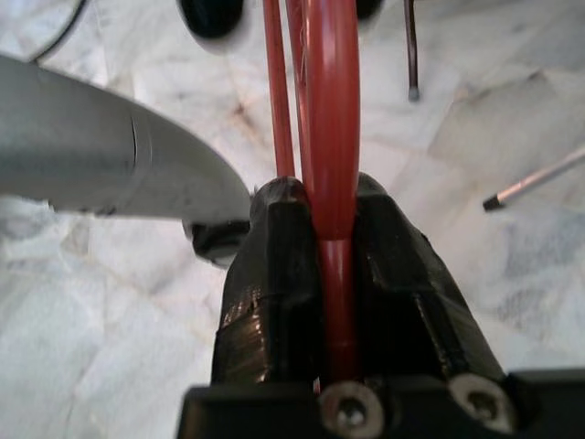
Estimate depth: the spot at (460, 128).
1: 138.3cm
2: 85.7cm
2
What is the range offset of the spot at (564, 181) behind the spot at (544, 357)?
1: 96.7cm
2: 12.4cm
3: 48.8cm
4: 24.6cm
2
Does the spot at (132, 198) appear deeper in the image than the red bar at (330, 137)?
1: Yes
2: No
1
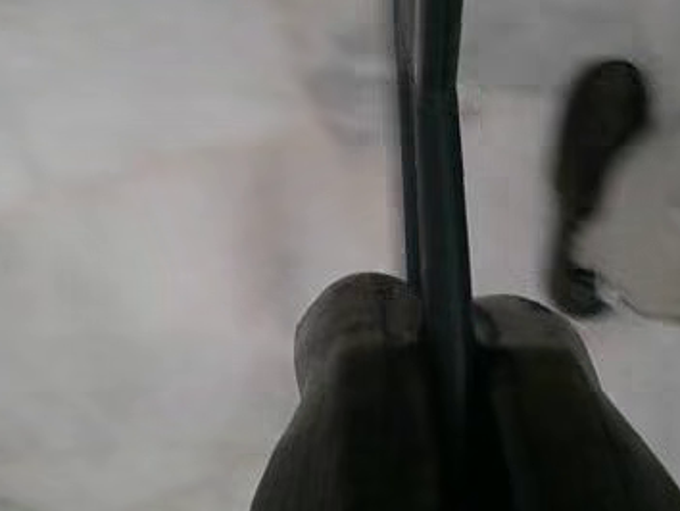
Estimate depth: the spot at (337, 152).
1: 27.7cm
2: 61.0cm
2
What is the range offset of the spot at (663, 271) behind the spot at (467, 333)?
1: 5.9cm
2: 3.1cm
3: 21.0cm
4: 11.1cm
3
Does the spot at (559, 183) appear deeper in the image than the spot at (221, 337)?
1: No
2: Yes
1
